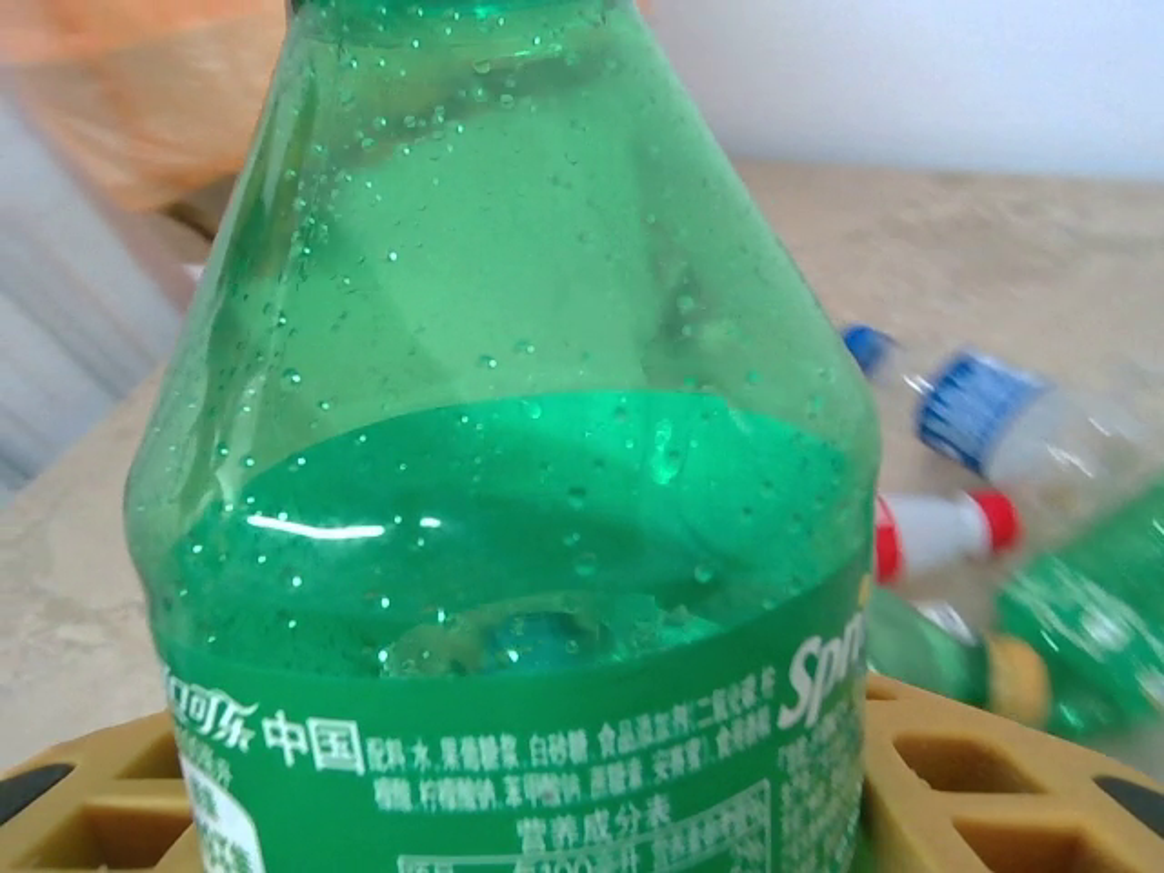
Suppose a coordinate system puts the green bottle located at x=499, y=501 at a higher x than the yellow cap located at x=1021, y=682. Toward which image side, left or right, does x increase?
Left
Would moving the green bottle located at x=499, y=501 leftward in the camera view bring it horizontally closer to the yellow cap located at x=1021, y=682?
No
